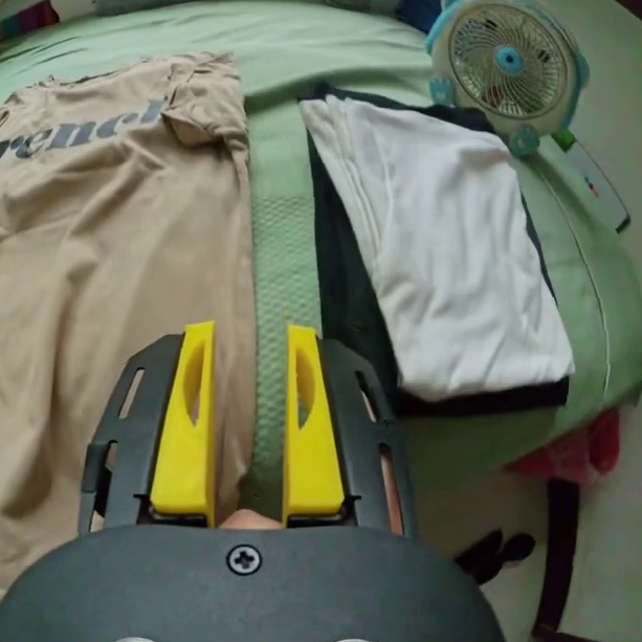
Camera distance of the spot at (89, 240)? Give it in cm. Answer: About 20.4 cm.
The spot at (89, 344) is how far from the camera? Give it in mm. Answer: Around 171 mm.
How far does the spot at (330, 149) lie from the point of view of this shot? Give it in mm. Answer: 258 mm.
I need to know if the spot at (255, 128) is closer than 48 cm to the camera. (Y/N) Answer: Y
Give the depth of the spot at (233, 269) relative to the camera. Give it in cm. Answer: I'd say 22.1 cm.
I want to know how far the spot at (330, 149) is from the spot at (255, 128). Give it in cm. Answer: Just about 10.7 cm.
